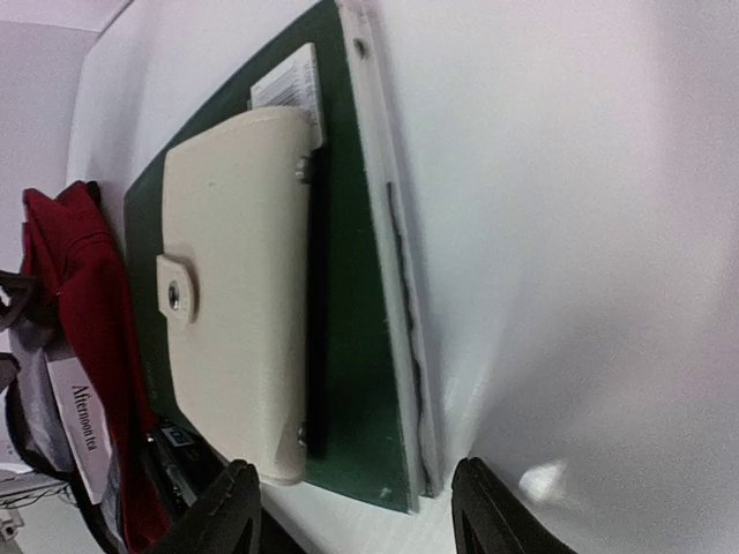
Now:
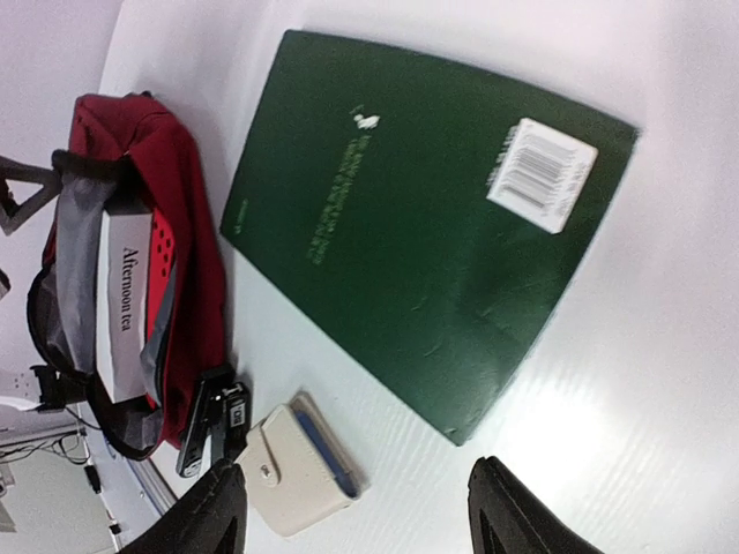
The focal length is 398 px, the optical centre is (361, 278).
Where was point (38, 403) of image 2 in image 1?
[36, 470]
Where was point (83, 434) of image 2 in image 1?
hidden
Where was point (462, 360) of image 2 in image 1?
out of view
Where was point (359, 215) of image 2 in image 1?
hidden
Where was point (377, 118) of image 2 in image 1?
hidden
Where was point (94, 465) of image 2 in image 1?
hidden
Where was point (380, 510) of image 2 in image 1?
out of view
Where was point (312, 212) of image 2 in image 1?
hidden
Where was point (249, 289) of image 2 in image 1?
hidden
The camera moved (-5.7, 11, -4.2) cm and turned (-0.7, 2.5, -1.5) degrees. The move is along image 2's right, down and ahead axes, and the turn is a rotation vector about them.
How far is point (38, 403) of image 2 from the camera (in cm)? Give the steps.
Match in image 1: (36, 470)
Lens distortion: too large to triangulate
Depth by eye ~ 51.8 cm
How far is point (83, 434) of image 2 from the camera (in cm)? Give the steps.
Match in image 1: hidden, so can't triangulate
Depth by eye ~ 82.0 cm
